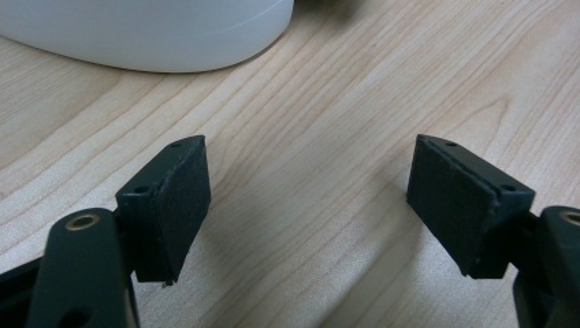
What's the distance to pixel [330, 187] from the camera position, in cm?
10.4
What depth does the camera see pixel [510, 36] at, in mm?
137
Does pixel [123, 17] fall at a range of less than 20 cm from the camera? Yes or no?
yes
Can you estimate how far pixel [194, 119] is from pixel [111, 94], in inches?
1.5
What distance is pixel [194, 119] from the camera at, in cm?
11.6
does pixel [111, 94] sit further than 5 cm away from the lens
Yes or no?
yes
